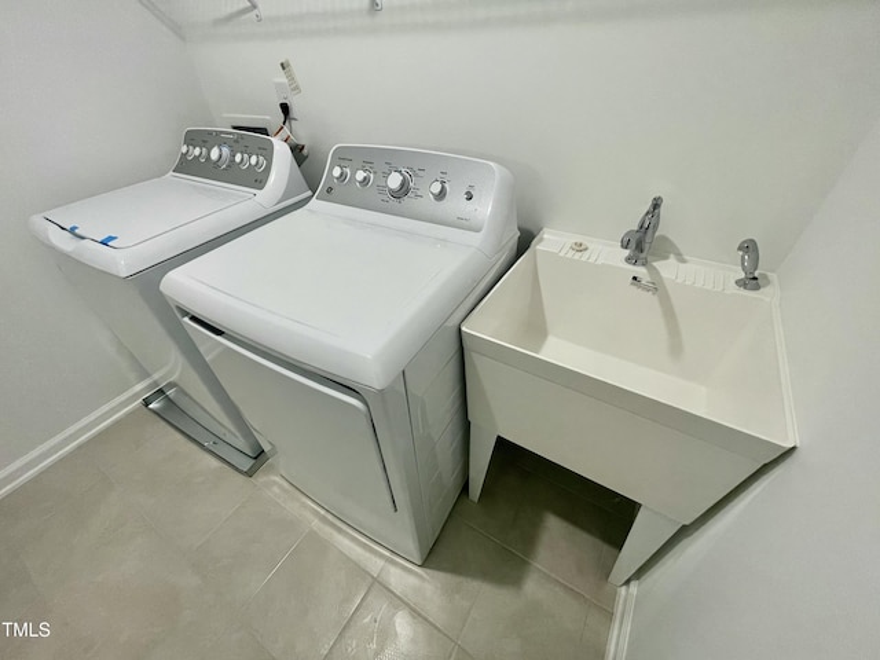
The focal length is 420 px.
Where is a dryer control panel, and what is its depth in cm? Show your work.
Pixel: (413, 184)
Edge pixels: (325, 172), (506, 193)
Size in pixels = √((506 - 325)² + (193 - 172)²) = 182 px
True size ≈ 57.5 cm
Depth = focal length × true size / size in pixels = 420 × 57.5 / 182 = 132.7 cm
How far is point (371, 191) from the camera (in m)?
1.406
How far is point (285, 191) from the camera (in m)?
1.636
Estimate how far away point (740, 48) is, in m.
1.002
